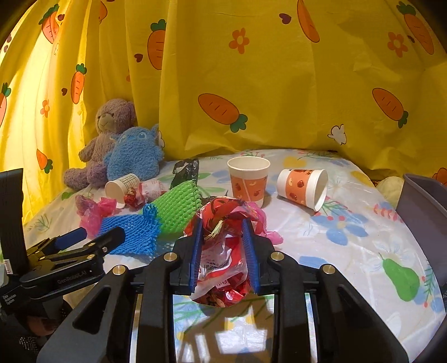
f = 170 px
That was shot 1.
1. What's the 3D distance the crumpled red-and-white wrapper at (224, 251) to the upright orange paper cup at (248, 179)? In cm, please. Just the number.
15.7
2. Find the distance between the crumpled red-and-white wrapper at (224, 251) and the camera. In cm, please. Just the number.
11.6
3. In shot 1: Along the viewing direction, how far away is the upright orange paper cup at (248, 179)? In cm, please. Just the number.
25.8
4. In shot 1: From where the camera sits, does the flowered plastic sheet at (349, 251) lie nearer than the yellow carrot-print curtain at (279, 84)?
yep
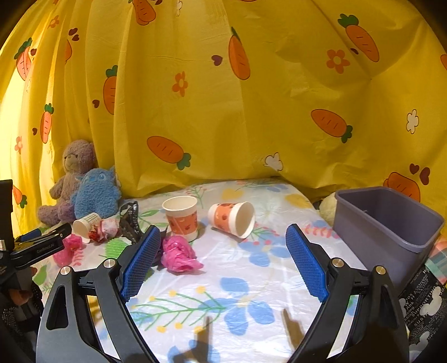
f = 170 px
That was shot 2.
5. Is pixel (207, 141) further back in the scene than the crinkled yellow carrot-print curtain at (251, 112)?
yep
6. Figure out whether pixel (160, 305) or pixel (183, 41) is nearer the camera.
pixel (160, 305)
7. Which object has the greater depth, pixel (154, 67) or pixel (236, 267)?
pixel (154, 67)
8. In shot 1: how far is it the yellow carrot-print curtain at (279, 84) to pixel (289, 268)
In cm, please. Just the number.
41.7
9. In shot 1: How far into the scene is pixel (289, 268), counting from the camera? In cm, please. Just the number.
6.7
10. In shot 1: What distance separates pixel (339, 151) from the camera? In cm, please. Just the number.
40.0
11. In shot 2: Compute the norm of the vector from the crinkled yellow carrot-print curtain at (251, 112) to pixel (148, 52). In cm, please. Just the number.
41.0
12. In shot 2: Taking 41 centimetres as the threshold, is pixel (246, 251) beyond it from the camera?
nope
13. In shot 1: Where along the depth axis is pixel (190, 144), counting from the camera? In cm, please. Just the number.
48.0
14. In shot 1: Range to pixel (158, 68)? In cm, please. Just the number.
42.5
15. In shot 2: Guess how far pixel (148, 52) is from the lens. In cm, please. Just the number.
41.3
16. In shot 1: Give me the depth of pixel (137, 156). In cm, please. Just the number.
44.4
